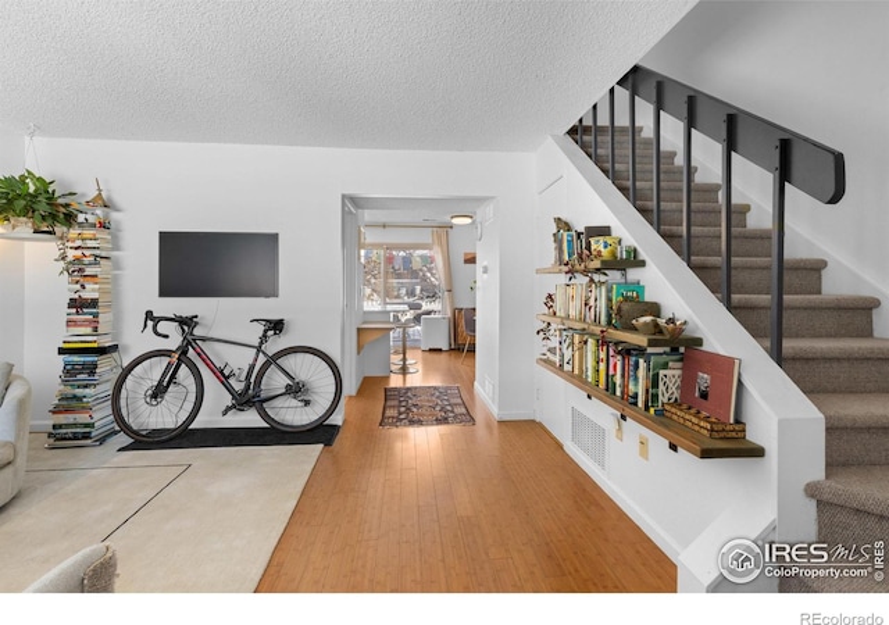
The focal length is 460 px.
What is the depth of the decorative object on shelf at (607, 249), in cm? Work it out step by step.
Edges: (589, 247), (620, 247)
Physical span ≈ 16.9 cm
Apparent span = 620 − 589 = 31 px
Distance from the camera = focal length × physical span / apparent span = 460 × 16.9 / 31 = 250.8 cm
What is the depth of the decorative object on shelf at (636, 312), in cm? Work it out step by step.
Edges: (613, 314), (660, 315)
Physical span ≈ 22.7 cm
Apparent span = √((660 − 613)² + (315 − 314)²) = 47 px
Distance from the camera = focal length × physical span / apparent span = 460 × 22.7 / 47 = 222.2 cm
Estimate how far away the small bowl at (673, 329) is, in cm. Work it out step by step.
Edges: (657, 324), (686, 324)
Physical span ≈ 12.1 cm
Apparent span = 686 − 657 = 29 px
Distance from the camera = focal length × physical span / apparent span = 460 × 12.1 / 29 = 191.9 cm
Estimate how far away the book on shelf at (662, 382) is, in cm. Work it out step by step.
Edges: (657, 352), (658, 413)
Physical span ≈ 26.7 cm
Apparent span = √((658 − 657)² + (413 − 352)²) = 61 px
Distance from the camera = focal length × physical span / apparent span = 460 × 26.7 / 61 = 201.3 cm
